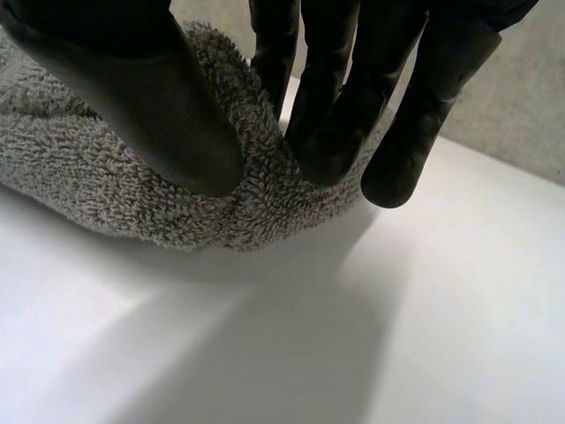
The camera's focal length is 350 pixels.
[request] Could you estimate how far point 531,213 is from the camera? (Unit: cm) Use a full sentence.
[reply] From where the picture was taken, point 531,213 is about 41.6 cm away.
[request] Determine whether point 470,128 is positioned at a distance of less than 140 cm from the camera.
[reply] Yes.
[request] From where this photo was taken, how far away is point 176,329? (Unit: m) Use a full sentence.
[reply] Relative to the camera, point 176,329 sits at a depth of 0.217 m.
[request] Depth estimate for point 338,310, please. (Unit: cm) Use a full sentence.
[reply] Point 338,310 appears at a camera distance of 24.9 cm.
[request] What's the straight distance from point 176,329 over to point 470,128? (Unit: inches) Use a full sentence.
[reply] The 3D distance between point 176,329 and point 470,128 comes to 22.6 in.
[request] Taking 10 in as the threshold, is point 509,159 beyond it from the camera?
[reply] Yes.
